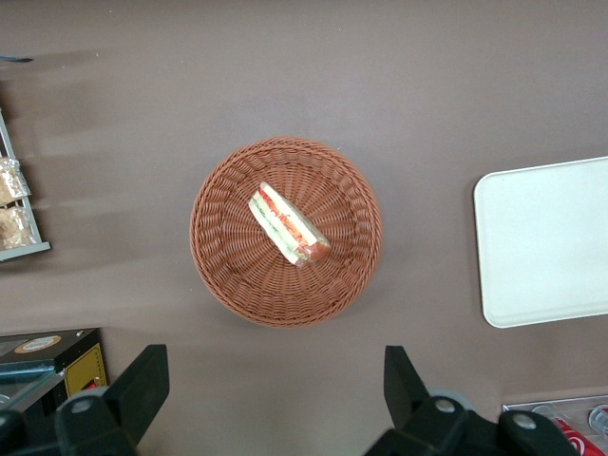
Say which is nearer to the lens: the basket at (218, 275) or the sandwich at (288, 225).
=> the sandwich
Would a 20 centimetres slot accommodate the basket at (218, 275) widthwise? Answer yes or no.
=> no
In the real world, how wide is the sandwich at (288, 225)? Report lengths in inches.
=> approx. 2.2 inches
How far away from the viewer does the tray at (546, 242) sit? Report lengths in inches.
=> approx. 24.2 inches
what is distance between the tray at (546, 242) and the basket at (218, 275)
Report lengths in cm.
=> approx. 54.6 centimetres
